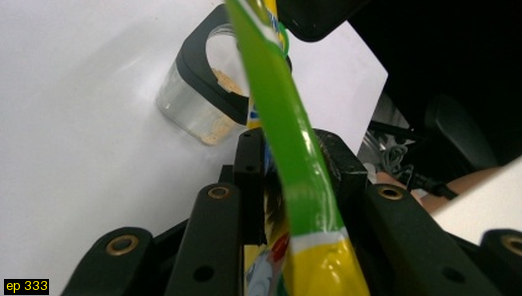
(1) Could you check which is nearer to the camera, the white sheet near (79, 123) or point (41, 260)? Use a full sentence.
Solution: Of the white sheet near (79, 123) and point (41, 260), the one in front from the camera's view is point (41, 260).
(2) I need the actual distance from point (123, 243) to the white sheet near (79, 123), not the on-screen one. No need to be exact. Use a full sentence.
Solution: The Euclidean distance from point (123, 243) to the white sheet near (79, 123) measures 175 mm.
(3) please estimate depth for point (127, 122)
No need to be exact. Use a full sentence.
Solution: The depth at point (127, 122) is 214 mm.
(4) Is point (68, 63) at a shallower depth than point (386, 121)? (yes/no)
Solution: Yes.
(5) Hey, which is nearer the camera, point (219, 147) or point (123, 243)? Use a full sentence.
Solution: In this photo, of point (219, 147) and point (123, 243), the one closer to the camera is point (123, 243).
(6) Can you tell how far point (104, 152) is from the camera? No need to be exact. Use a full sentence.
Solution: Point (104, 152) is at a depth of 201 mm.
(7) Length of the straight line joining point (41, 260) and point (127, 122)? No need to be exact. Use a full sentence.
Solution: Measured point to point, point (41, 260) and point (127, 122) are 108 mm apart.
